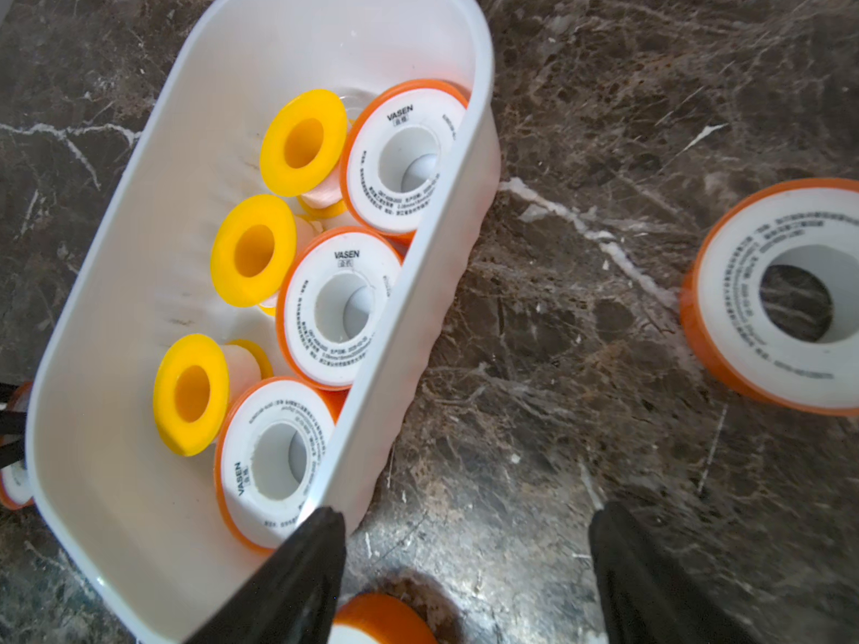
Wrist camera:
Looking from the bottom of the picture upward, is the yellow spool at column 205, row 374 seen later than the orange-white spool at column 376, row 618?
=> yes
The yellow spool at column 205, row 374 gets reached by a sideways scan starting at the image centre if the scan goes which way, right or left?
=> left
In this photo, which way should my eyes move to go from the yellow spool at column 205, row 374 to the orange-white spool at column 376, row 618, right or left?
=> right
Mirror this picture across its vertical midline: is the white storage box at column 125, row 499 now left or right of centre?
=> right
